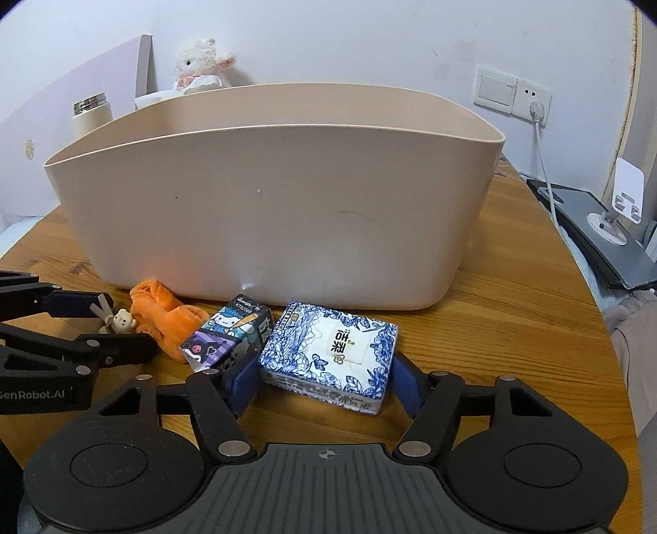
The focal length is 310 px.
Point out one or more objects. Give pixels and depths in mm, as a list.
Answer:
- blue tissue pack (332,351): 132 mm

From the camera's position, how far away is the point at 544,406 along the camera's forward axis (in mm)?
65

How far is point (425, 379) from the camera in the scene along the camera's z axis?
0.100m

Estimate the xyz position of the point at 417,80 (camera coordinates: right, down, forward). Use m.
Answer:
(0.180, -0.417, 0.498)

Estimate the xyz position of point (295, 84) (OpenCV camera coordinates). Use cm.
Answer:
(-3.3, -20.1, 25.5)

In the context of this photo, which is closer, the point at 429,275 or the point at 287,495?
the point at 287,495

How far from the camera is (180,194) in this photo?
0.128 meters

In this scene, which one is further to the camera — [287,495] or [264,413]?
[264,413]

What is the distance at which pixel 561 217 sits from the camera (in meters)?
0.423

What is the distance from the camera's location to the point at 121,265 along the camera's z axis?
0.570ft

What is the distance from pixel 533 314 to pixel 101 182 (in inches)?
11.69

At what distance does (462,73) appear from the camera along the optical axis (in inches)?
18.08

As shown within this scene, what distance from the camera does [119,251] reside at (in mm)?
163

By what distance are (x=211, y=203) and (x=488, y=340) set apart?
0.595 feet

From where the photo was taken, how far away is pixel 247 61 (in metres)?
0.534

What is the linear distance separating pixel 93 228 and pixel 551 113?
30.23 inches

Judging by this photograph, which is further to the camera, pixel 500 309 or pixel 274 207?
pixel 500 309

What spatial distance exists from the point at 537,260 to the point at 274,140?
264 millimetres
